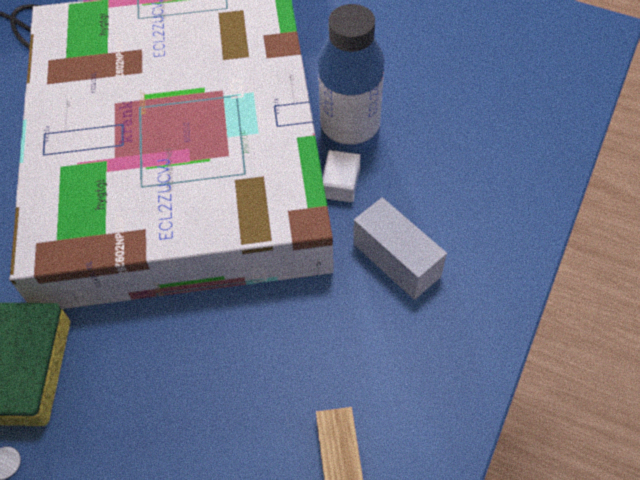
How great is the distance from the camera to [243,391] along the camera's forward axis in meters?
0.476

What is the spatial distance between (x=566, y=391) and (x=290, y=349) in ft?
2.644

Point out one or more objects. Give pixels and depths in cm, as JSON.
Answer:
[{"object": "box", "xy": [165, 152], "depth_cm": 51.6}]

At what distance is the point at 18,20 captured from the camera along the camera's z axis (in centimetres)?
65.0

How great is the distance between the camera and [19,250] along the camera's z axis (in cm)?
47.8

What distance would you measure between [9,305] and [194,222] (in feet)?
0.423

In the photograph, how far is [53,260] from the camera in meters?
0.474

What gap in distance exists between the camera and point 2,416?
45.2cm

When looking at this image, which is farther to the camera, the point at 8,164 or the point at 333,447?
the point at 8,164

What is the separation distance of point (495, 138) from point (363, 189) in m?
0.112

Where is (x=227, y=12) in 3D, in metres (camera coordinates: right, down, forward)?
(-0.072, -0.177, 0.587)

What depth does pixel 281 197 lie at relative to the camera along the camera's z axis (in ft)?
1.623

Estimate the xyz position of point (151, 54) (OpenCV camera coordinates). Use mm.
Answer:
(-126, -139, 565)

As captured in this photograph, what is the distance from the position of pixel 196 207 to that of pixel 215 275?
0.046 m

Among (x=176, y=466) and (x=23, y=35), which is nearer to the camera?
(x=176, y=466)

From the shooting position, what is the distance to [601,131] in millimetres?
577

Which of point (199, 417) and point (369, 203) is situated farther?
point (369, 203)

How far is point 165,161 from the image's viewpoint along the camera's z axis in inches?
20.18
